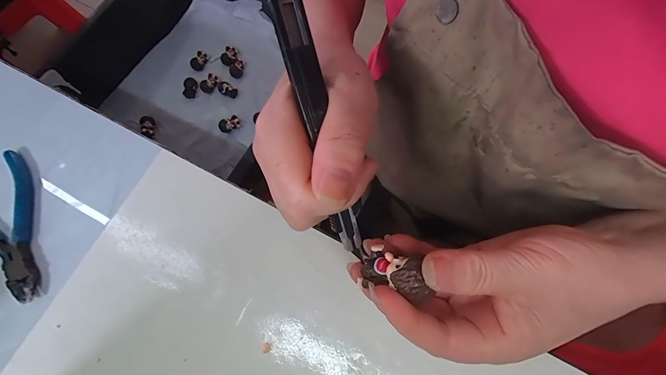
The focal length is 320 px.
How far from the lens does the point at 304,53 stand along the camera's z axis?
0.471ft

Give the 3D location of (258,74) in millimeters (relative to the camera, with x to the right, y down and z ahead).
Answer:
(-147, -223, 626)

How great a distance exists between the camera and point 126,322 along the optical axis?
0.729 ft

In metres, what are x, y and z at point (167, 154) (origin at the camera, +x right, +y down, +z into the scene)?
(-0.138, -0.028, 0.263)

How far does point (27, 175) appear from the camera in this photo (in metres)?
0.264

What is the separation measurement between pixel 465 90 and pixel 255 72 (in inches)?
20.47

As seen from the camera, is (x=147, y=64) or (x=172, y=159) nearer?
(x=172, y=159)

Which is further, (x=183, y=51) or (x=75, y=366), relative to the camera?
(x=183, y=51)

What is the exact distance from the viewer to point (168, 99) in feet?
2.097

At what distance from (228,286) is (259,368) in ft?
0.191

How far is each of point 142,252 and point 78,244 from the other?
0.055 metres

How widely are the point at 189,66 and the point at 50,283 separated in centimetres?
51.8

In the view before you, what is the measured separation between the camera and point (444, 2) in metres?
0.176

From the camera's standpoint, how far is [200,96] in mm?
635

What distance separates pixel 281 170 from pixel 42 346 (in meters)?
0.233

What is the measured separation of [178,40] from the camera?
0.655m

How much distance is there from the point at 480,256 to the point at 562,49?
11.0 cm

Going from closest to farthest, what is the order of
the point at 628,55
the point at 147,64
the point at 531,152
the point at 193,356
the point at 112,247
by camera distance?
the point at 628,55 < the point at 531,152 < the point at 193,356 < the point at 112,247 < the point at 147,64

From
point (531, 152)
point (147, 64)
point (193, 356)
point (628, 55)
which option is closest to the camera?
point (628, 55)

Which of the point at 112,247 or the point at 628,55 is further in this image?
the point at 112,247

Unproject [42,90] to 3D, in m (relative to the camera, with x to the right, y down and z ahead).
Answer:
(-0.263, -0.088, 0.287)

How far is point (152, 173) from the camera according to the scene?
10.19 inches

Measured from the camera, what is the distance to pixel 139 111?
0.618 metres
